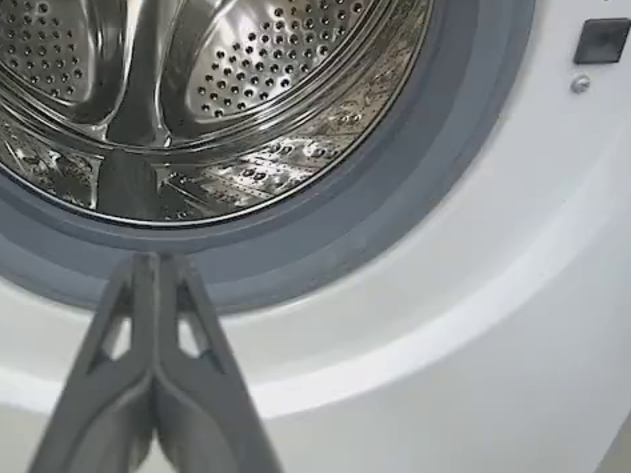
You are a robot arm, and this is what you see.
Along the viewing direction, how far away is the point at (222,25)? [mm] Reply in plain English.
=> Relative to the camera, the point at (222,25) sits at a depth of 708 millimeters.
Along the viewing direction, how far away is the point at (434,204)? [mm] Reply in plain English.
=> Relative to the camera, the point at (434,204) sits at a depth of 391 millimeters.
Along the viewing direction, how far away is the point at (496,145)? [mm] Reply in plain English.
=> Relative to the camera, the point at (496,145) sits at a depth of 381 millimeters.
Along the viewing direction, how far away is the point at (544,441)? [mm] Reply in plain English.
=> Relative to the camera, the point at (544,441) sits at a depth of 516 millimeters.
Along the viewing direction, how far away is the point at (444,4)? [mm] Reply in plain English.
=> Relative to the camera, the point at (444,4) sits at a depth of 367 millimeters.
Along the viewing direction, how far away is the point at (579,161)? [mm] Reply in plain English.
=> Relative to the camera, the point at (579,161) sits at a depth of 395 millimeters.
